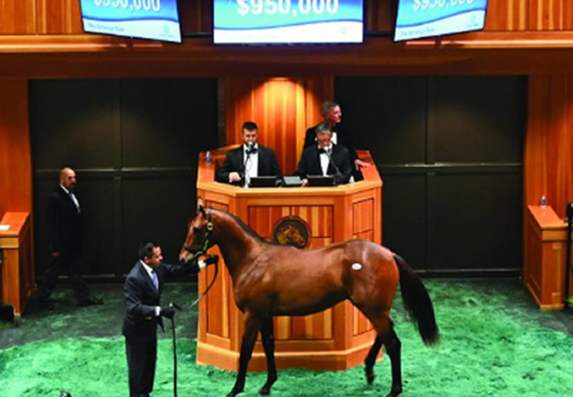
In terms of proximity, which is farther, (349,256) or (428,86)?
(428,86)

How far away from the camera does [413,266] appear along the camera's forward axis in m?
17.8

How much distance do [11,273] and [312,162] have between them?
11.2ft

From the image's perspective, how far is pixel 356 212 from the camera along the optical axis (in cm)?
1455

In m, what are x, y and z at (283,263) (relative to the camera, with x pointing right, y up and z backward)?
(-0.03, -0.57, -13.84)

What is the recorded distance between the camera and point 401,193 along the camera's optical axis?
1766 centimetres

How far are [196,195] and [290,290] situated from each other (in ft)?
12.8

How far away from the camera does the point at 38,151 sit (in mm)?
17300

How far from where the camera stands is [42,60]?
16320 millimetres

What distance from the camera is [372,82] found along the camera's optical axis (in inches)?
686

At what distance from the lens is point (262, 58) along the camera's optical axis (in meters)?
16.3

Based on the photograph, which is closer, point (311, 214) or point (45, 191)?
point (311, 214)

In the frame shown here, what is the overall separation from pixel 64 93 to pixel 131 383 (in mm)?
4949

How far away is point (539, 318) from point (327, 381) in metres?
2.98

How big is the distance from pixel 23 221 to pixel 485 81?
5.29m

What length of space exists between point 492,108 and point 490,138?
0.34 m

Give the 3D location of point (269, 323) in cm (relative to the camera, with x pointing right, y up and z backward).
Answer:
(-15, -112, -1408)

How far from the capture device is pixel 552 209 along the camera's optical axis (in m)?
17.2

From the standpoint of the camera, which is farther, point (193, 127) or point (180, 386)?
point (193, 127)

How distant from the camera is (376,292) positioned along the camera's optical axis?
13662 mm

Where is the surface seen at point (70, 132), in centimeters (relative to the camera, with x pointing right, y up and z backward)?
(-238, 73, -1731)
